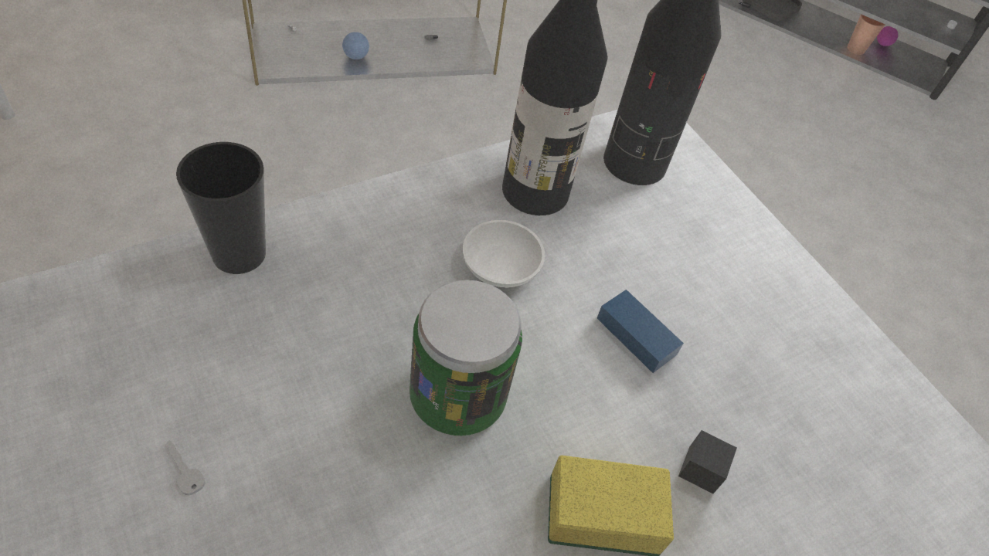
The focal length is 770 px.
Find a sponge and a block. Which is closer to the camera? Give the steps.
Sponge: at (610, 506), depth ≈ 60.7 cm
Block: at (640, 330), depth ≈ 73.8 cm
Depths: 60.7 < 73.8
Answer: sponge
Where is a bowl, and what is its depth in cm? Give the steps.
Location: (503, 253)
Edges: (463, 253), (544, 253)
Size in pixels = 544 − 463 = 81 px
True size ≈ 8.2 cm
Distance from the camera = focal length × true size ÷ size in pixels = 770 × 8.2 ÷ 81 = 78.0 cm
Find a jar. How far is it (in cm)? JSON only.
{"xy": [463, 357], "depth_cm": 58.2}
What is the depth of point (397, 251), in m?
0.790
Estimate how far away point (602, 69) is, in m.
0.709
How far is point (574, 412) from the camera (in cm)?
70.0
